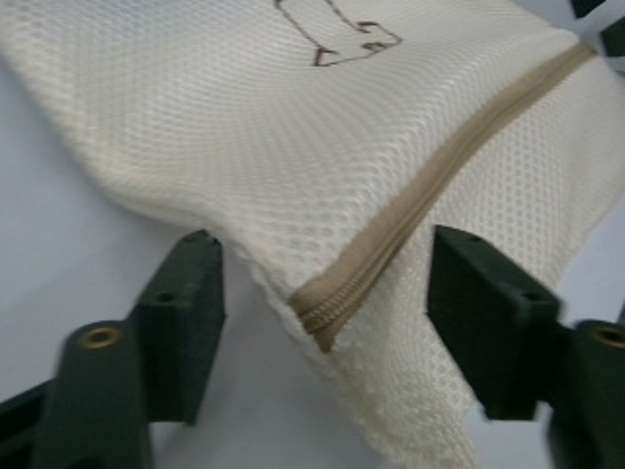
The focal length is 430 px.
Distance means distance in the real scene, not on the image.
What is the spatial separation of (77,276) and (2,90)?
3.30 inches

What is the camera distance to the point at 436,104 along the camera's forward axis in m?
0.14

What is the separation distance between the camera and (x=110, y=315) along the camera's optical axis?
0.13m

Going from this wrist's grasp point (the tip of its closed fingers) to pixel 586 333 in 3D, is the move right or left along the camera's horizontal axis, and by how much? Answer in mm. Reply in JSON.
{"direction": "right", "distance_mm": 41}

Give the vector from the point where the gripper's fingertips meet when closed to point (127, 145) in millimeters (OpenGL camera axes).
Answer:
(-60, 36, -16)

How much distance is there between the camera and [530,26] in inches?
10.74

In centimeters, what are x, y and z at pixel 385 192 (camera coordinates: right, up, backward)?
(1.7, 1.0, -10.3)

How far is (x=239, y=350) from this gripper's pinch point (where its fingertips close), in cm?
4.5

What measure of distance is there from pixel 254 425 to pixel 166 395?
0.06 metres

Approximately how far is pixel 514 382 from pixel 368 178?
5.2 centimetres

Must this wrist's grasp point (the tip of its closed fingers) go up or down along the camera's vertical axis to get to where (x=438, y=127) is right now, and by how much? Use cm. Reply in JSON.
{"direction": "up", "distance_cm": 4.2}

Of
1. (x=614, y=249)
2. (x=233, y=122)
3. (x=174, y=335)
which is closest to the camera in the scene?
(x=174, y=335)

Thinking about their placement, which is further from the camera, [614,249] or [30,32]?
[614,249]

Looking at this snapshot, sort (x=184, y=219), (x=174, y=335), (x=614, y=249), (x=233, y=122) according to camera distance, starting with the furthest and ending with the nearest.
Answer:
(x=614, y=249) > (x=233, y=122) > (x=184, y=219) > (x=174, y=335)

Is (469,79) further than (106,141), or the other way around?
(469,79)

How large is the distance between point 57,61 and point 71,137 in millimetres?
36

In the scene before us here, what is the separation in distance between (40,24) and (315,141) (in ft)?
0.35

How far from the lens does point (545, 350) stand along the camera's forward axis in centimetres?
7.2

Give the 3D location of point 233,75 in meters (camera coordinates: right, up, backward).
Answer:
(-0.033, 0.066, -0.174)

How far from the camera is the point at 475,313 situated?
0.08 m

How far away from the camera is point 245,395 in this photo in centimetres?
12.9

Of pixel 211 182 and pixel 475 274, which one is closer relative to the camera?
pixel 475 274

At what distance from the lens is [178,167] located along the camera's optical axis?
0.406 ft

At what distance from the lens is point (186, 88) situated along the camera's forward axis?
0.16 m

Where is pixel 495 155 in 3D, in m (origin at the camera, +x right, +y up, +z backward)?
(0.071, 0.031, -0.170)

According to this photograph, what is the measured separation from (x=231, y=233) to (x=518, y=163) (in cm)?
13.5

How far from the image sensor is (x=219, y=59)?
0.572ft
